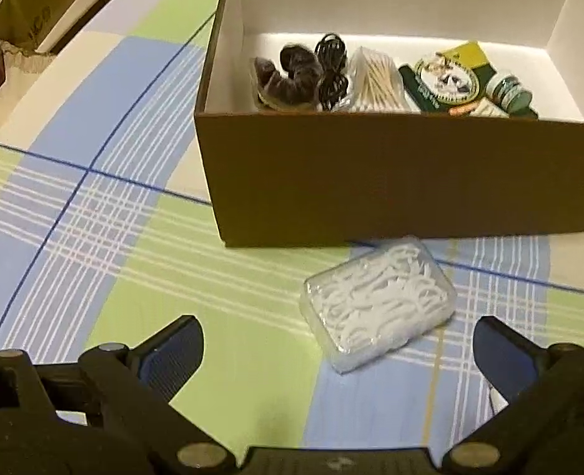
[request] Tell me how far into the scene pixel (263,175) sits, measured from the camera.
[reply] 25.0 centimetres.
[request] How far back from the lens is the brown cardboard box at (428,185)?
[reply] 25.9 centimetres.
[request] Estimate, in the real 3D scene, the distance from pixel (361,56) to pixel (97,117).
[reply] 23.7 centimetres.
